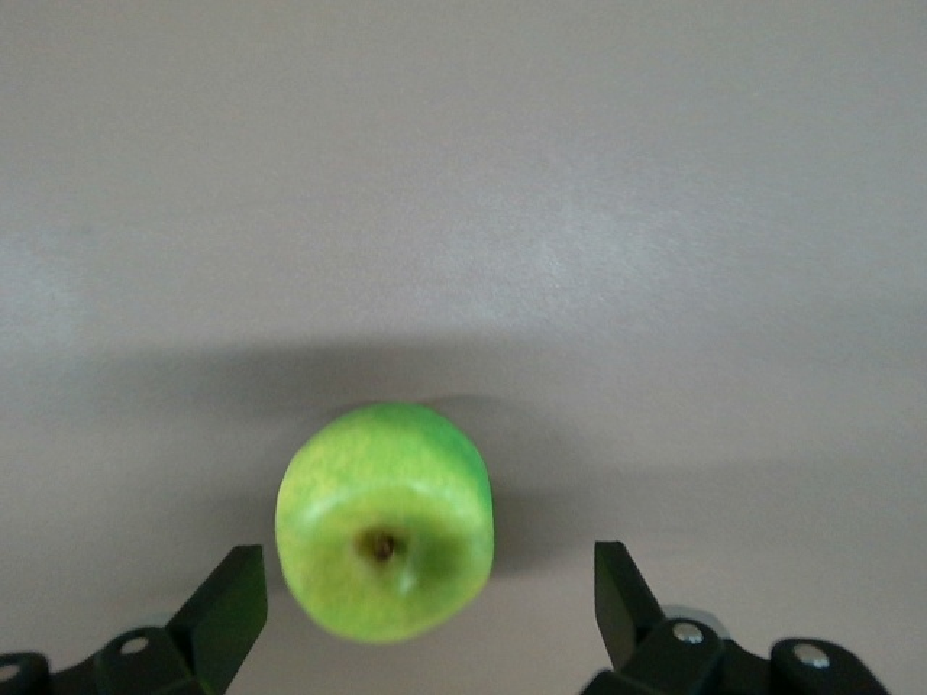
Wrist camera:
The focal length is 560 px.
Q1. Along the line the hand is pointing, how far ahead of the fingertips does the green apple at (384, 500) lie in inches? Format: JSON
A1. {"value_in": 0.5}

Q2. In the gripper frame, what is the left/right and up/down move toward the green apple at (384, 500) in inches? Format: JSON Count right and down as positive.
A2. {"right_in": -0.6, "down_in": -0.5}

